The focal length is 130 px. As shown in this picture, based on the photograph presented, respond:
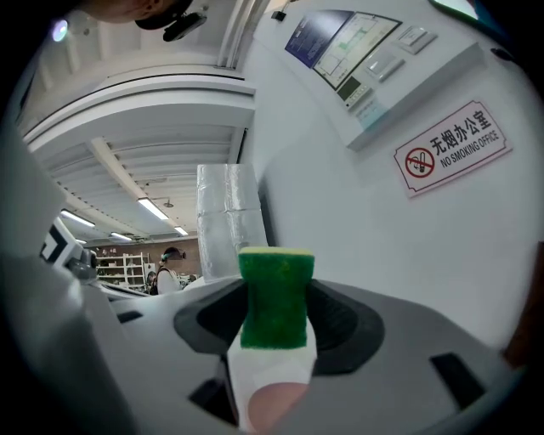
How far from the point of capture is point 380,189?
0.262 m

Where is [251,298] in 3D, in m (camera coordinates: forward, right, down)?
(0.091, -0.020, 0.066)

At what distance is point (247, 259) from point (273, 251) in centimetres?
2.1

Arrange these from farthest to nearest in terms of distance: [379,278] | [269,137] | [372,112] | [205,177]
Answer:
[269,137], [205,177], [379,278], [372,112]

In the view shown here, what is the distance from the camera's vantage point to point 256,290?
3.60 inches

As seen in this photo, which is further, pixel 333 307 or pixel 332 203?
pixel 332 203

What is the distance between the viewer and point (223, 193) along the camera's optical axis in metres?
0.709

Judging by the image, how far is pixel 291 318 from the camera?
90mm

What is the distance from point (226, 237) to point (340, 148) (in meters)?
0.634

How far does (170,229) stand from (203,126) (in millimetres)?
4596

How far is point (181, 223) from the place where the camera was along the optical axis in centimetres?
394.5

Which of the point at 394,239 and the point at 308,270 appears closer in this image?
the point at 308,270

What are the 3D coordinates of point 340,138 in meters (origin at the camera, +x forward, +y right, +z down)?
(0.349, 0.206, -0.251)

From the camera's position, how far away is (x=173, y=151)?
143.2cm

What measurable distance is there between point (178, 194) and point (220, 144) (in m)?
1.640

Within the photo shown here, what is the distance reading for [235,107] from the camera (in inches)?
37.01

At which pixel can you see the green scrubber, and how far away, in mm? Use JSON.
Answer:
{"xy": [274, 297], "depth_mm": 90}

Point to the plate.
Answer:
(276, 404)

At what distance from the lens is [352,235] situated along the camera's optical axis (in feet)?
1.116
